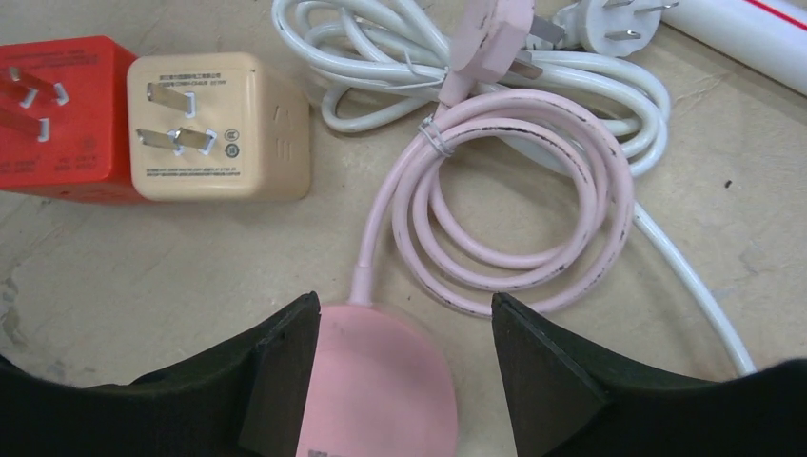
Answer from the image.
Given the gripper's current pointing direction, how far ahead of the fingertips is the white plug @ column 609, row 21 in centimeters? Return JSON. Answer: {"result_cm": 10.3}
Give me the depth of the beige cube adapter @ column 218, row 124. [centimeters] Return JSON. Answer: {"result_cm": 15.7}
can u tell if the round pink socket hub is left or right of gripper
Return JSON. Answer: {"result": "left"}
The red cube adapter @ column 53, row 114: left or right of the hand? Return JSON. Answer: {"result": "left"}
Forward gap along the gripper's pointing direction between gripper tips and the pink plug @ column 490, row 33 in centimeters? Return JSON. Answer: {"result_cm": 6.5}
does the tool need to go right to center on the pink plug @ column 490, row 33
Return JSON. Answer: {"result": true}
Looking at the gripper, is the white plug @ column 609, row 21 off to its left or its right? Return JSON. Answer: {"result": "right"}
